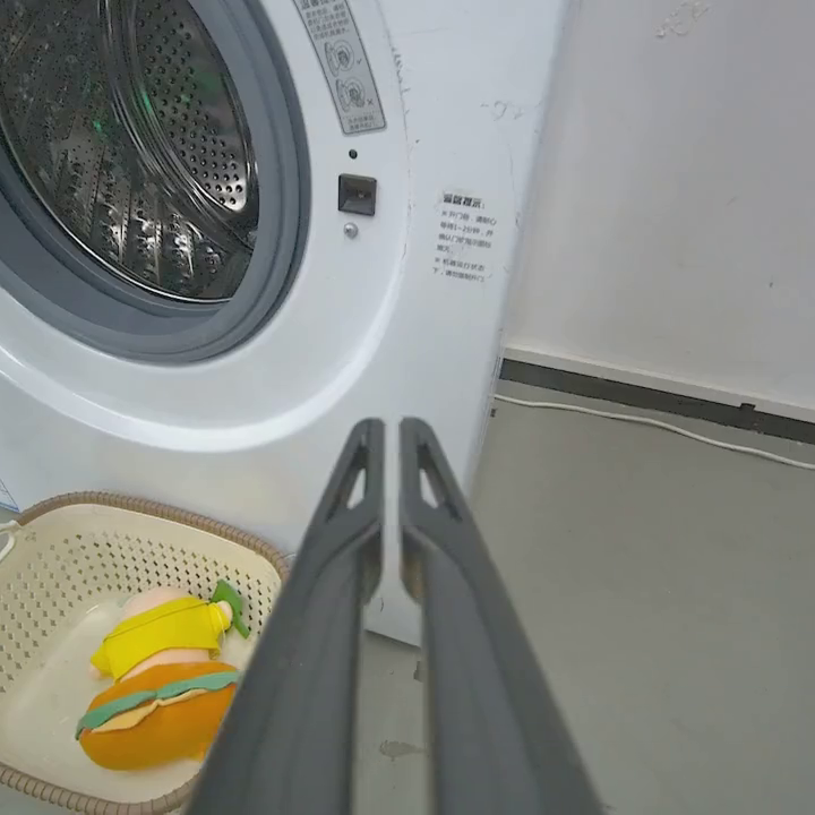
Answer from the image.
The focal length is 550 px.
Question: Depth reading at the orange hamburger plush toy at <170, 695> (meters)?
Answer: 0.470 m

